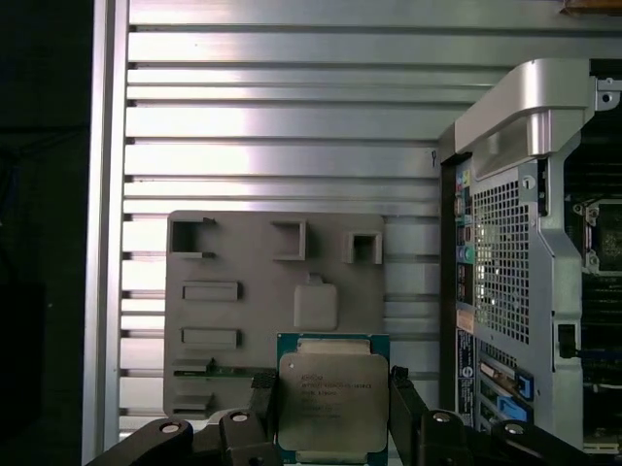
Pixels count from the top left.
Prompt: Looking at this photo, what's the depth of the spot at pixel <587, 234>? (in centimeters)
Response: 37 centimeters

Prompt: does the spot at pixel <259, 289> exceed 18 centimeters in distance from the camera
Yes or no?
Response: yes

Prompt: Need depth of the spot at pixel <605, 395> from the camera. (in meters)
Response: 0.31 meters

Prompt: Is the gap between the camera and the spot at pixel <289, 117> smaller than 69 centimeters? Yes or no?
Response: yes

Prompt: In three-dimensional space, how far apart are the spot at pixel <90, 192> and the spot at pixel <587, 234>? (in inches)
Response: 20 inches

